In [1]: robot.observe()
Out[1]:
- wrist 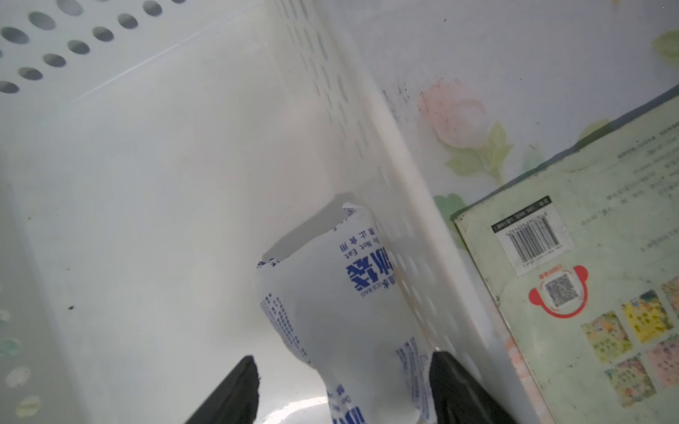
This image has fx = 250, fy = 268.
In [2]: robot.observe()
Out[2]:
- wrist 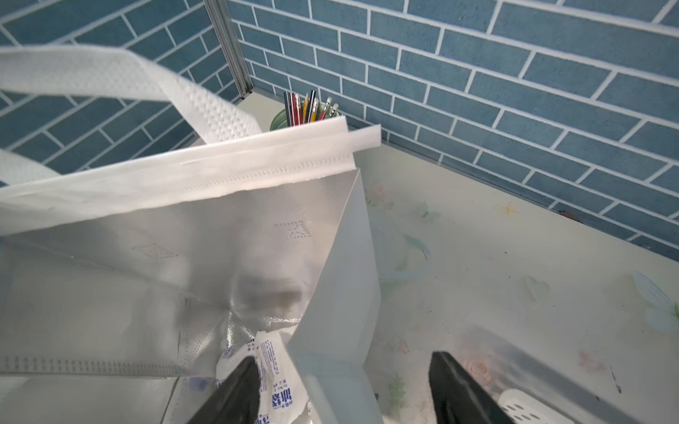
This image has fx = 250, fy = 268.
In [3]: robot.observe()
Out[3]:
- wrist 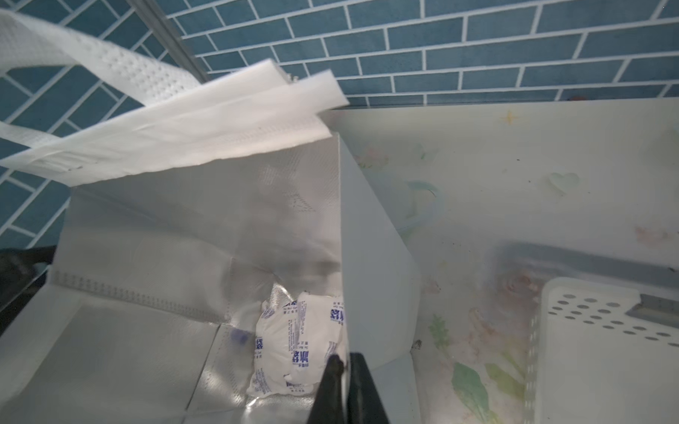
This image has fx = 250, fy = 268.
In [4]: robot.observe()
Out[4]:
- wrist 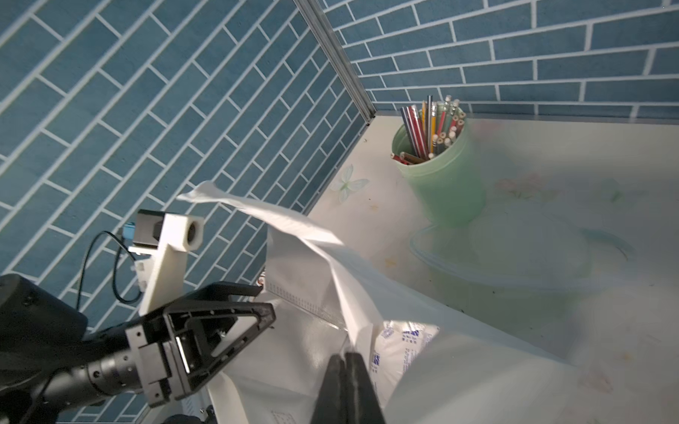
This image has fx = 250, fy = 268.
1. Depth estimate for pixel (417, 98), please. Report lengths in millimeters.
644
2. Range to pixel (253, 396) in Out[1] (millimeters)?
86
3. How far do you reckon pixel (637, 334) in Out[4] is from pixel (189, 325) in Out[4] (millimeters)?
437
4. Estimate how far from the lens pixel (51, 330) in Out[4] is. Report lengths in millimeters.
187
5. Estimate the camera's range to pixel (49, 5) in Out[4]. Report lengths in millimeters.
384
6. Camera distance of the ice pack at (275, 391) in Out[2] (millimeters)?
298
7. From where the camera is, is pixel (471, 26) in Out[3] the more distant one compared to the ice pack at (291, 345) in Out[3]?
Yes.
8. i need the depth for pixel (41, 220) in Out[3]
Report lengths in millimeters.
456
